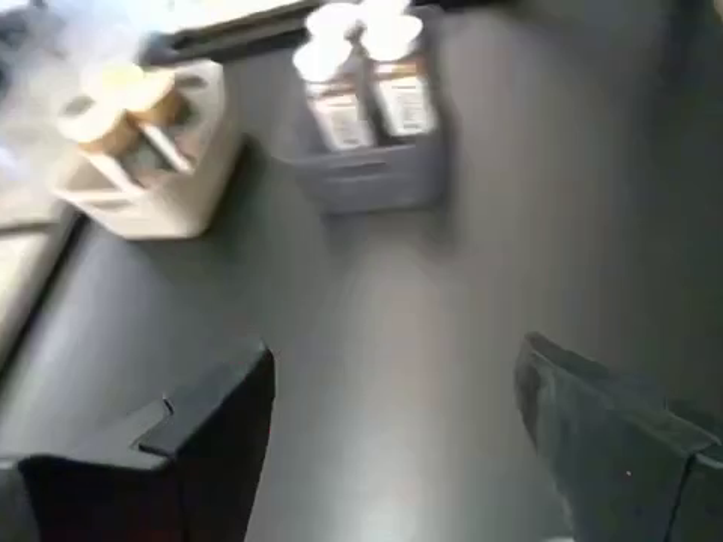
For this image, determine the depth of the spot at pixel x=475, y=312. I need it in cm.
roughly 38.6 cm
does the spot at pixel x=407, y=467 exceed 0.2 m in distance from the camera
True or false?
true
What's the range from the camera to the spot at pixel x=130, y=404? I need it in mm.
roughly 420 mm
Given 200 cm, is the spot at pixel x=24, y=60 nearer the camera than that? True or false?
false
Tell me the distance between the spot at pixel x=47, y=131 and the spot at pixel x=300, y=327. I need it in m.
roughly 2.800 m
